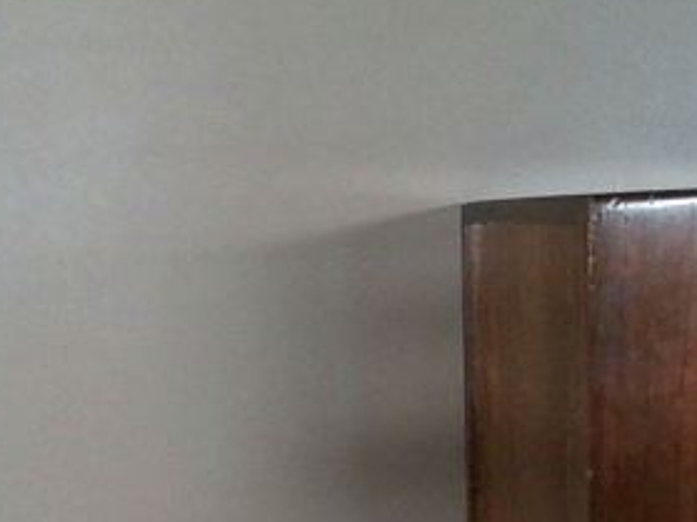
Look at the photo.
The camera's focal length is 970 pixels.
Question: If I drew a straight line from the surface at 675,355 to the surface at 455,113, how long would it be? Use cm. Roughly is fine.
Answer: 25 cm

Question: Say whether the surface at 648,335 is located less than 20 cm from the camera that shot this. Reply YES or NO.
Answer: NO

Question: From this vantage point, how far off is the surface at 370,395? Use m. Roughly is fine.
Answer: 0.61 m

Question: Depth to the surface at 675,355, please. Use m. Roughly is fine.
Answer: 0.41 m

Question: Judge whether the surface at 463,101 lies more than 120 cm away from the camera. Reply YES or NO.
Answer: NO

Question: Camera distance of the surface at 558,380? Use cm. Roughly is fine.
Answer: 44 cm

